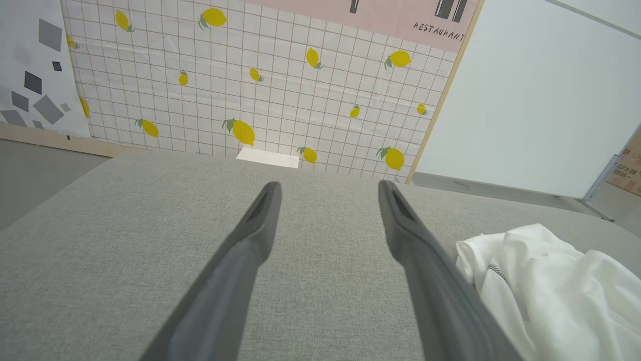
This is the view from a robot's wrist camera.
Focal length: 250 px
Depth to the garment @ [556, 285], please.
approximately 19.6 cm
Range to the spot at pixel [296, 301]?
approximately 20.8 cm
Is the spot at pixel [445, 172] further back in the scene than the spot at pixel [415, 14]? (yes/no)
yes
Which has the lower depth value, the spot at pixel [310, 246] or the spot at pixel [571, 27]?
the spot at pixel [310, 246]
